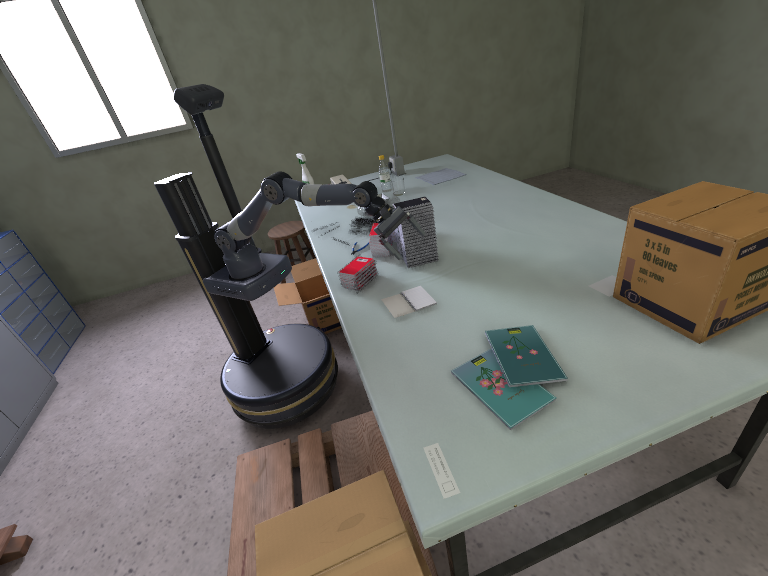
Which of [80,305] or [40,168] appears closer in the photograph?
[40,168]

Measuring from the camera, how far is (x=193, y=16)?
9.076ft

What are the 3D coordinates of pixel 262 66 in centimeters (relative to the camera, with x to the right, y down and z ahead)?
(-99.3, -181.1, 303.8)

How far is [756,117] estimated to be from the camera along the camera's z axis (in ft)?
8.515

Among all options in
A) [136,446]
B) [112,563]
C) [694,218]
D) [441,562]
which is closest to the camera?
[694,218]

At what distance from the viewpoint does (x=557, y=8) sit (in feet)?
11.557

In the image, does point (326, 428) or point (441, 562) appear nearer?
point (441, 562)

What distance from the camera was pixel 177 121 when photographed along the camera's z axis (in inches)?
119.25

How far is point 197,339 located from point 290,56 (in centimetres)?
238.1

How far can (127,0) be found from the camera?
2.612 metres

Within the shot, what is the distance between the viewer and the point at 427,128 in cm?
368.3

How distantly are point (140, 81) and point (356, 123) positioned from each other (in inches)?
67.79

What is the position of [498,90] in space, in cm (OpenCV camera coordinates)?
(114.6, -197.7, 372.0)

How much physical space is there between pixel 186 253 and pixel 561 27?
4.045 m

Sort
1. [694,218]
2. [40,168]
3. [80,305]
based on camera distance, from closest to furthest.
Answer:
[694,218] < [40,168] < [80,305]

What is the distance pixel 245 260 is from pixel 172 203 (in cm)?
36.2

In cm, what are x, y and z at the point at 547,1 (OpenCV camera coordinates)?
(152.5, -267.3, 346.6)

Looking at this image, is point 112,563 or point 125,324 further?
point 125,324

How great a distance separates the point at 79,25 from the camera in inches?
102.30

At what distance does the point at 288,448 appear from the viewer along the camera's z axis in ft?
5.281

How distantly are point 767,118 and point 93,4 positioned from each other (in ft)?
15.425

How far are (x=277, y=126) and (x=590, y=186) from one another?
3122mm

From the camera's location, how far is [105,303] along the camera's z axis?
3397mm
